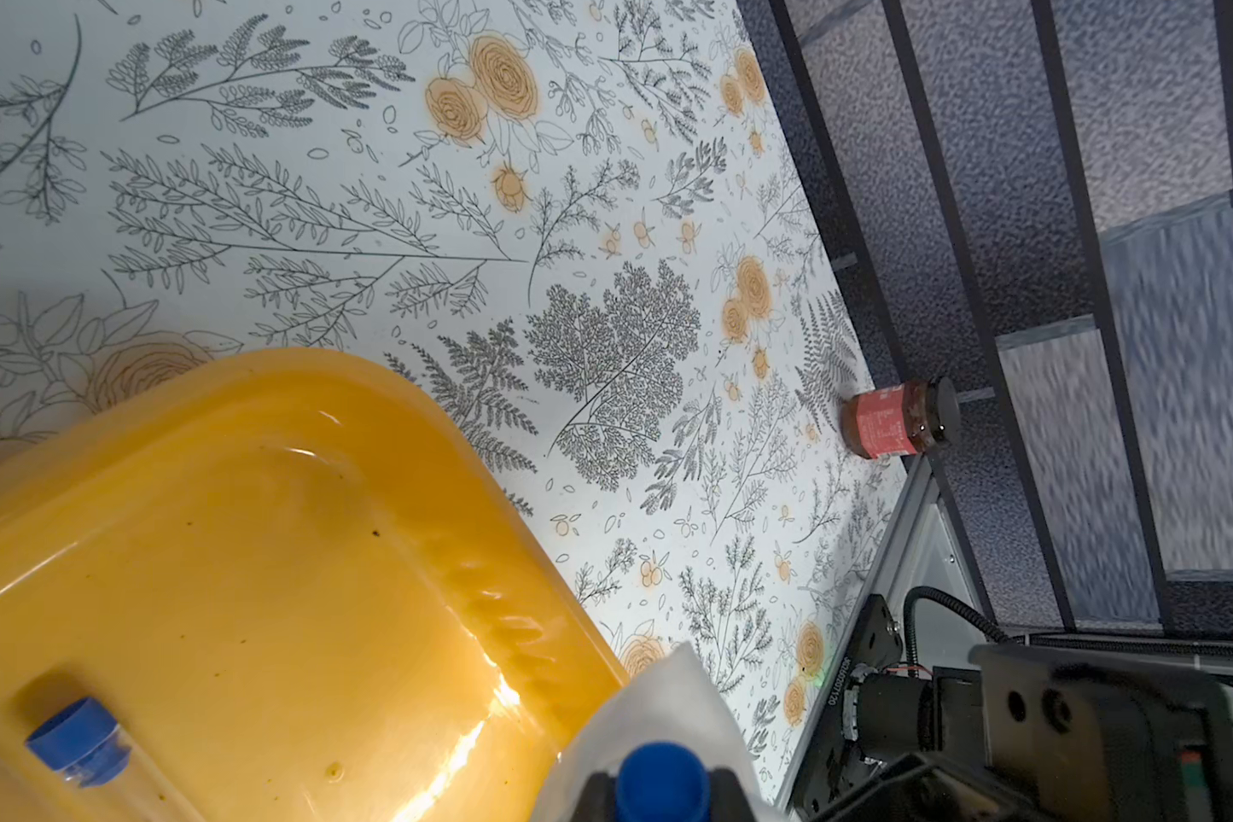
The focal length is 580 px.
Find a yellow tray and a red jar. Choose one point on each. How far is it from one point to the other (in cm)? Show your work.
Yellow tray: at (260, 559), depth ~ 19.7 cm
Red jar: at (897, 420), depth ~ 47.7 cm
Difference across the image ~ 34.3 cm
Depth difference = 47.7 - 19.7 = 28.0 cm
Total distance = sqrt(difference across the image**2 + depth difference**2) = sqrt(34.3**2 + 28.0**2) = 44.3 cm
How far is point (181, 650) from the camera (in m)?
0.180
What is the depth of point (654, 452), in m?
0.345
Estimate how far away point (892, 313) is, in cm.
59.6
